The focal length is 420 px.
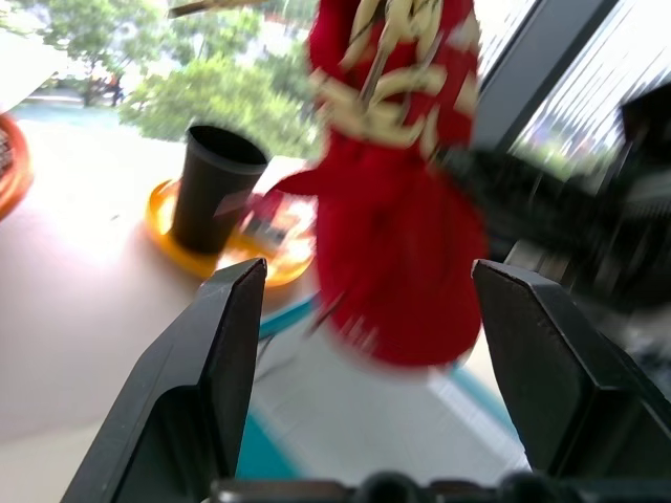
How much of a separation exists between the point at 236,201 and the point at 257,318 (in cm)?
31.6

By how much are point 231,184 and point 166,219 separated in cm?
8.4

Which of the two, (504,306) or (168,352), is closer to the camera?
(168,352)

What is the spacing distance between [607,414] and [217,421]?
0.060m

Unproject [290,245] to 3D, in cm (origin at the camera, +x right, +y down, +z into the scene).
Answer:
(-5.2, -0.9, 49.2)

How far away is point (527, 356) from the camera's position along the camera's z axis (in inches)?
3.06

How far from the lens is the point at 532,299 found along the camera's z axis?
77 mm

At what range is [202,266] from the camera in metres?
0.376

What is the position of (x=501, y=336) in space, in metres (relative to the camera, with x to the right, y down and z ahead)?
(0.037, 0.019, 0.091)

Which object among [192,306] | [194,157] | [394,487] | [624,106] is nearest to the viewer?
[394,487]

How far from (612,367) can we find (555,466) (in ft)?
0.065

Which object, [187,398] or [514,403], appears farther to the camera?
[514,403]

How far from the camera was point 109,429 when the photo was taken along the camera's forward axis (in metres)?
0.057

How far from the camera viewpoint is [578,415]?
2.47 inches

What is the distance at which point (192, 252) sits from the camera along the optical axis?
40.2 centimetres

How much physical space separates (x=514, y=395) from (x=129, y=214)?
38.7 centimetres

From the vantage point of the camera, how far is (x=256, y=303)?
9.4cm

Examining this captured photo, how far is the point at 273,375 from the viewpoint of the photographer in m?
0.284

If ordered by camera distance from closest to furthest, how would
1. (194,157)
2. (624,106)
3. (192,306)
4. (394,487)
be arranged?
(394,487) → (192,306) → (624,106) → (194,157)

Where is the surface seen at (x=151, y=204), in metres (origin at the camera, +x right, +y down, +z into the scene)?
(-0.181, -0.048, 0.406)

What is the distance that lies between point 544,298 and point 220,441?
2.45 inches

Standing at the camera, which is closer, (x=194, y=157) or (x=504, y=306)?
(x=504, y=306)

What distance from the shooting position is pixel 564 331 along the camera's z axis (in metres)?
0.068
